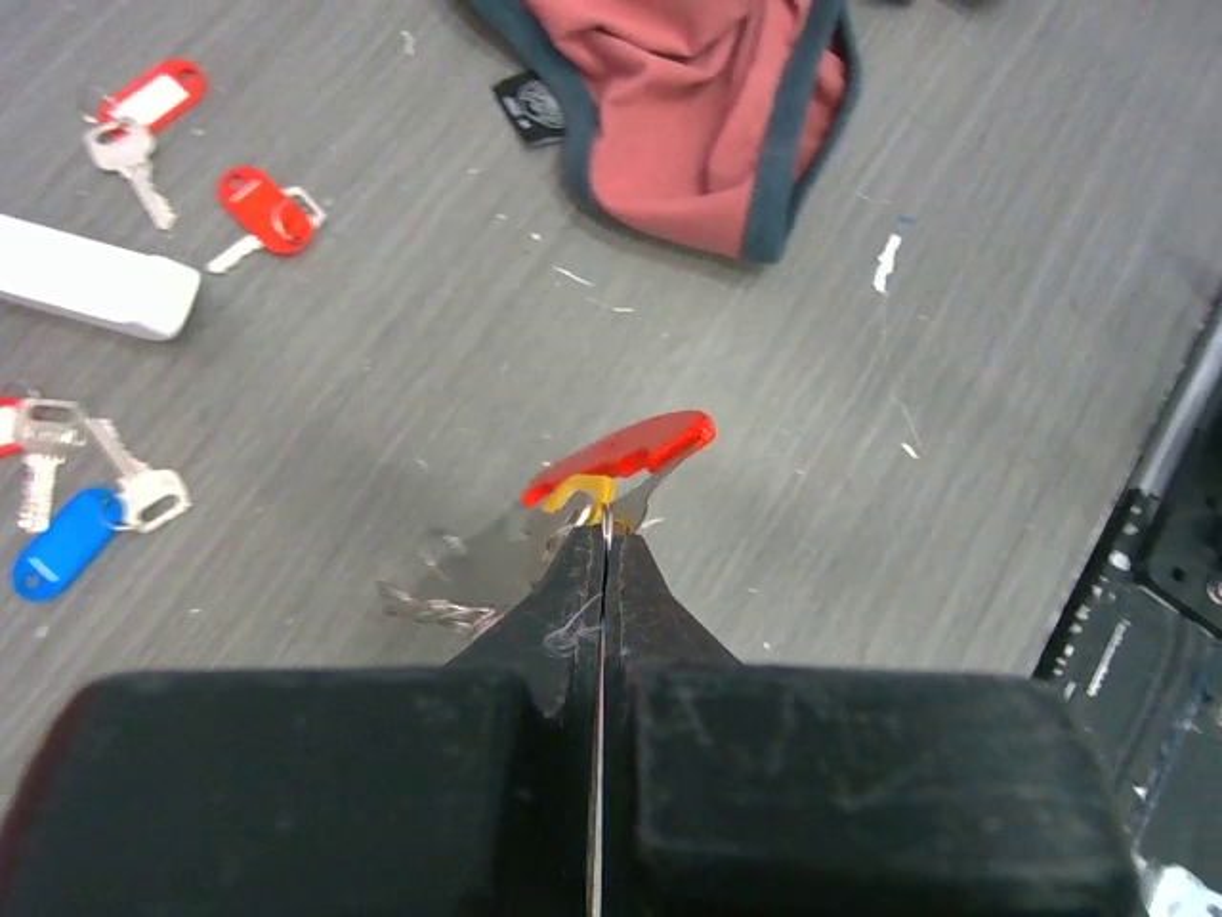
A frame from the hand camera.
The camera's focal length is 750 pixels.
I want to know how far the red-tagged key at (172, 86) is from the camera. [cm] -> Roughly 32.2 cm
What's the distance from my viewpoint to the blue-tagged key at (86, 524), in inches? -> Roughly 11.1 in
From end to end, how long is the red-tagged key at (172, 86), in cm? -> Roughly 3.9 cm
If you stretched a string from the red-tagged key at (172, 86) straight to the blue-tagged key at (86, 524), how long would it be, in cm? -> Roughly 19.1 cm
